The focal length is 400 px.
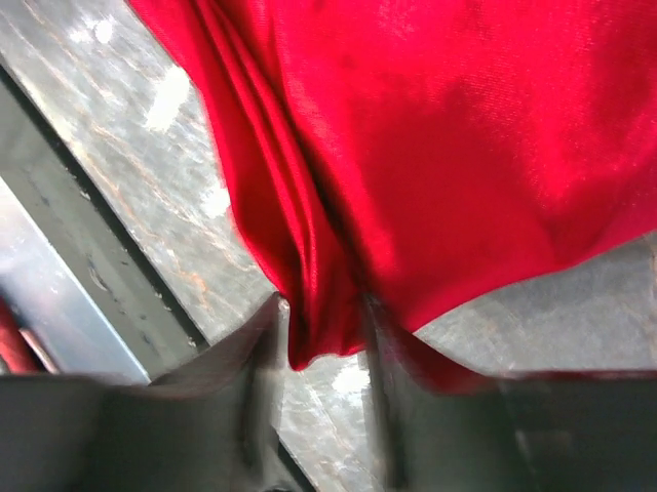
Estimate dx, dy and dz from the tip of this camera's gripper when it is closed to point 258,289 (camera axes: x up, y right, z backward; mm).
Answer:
(-3, -36, -75)

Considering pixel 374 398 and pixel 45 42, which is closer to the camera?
pixel 374 398

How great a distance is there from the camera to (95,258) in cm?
32.7

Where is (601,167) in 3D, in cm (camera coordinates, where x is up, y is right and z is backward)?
(2.1, 7.3, -10.6)

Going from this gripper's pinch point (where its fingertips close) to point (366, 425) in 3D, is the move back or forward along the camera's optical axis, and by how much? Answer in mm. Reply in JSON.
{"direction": "forward", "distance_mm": 75}

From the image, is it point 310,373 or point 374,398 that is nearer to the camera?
point 374,398

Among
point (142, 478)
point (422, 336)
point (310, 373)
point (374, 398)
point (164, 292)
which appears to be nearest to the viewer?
point (142, 478)

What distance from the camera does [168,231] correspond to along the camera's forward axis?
0.250 meters

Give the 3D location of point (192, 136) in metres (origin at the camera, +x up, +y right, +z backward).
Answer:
(0.055, -0.066, -0.197)

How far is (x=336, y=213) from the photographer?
14.5cm

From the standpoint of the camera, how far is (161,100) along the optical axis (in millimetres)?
199

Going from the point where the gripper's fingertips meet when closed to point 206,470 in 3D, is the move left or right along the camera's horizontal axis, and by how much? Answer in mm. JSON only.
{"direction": "left", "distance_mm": 17}

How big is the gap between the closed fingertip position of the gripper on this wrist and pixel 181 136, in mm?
117

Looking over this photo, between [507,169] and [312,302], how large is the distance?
0.075 metres

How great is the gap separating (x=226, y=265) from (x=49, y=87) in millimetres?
167

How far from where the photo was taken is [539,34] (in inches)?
4.02

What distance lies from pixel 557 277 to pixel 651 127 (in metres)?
0.050

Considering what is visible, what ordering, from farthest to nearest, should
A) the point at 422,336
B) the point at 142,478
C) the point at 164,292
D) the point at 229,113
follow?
the point at 164,292 → the point at 422,336 → the point at 229,113 → the point at 142,478

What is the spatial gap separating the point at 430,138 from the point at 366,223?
3.5 cm

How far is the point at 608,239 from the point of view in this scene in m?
0.111

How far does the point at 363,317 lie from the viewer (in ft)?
0.462

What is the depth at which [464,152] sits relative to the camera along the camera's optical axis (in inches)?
4.85

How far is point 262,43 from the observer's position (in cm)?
14.0

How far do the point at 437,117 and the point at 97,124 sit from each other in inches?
8.40

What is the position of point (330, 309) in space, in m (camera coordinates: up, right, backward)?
(-0.022, 0.001, -0.144)

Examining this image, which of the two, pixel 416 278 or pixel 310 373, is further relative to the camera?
pixel 310 373

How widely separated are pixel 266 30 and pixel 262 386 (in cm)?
11.5
